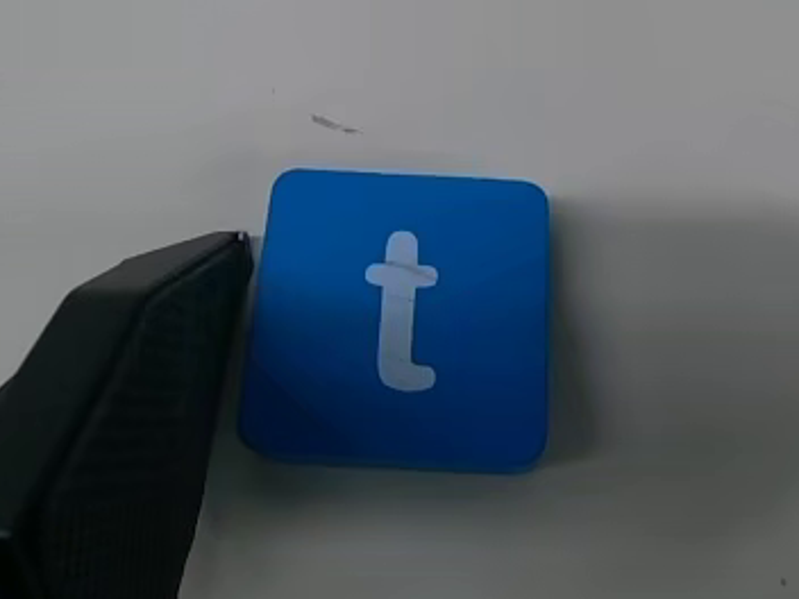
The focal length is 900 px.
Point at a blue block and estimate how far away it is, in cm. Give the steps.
Location: (398, 334)
Endpoints: (255, 312), (547, 328)
Size in the image = √((547 − 255)² + (328 − 312)²) = 292 px
Actual size ≈ 3.1 cm
Distance = focal length × actual size ÷ size in the image = 900 × 3.1 ÷ 292 = 9.6 cm
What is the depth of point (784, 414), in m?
0.104
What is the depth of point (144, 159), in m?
0.116
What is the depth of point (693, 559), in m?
0.097
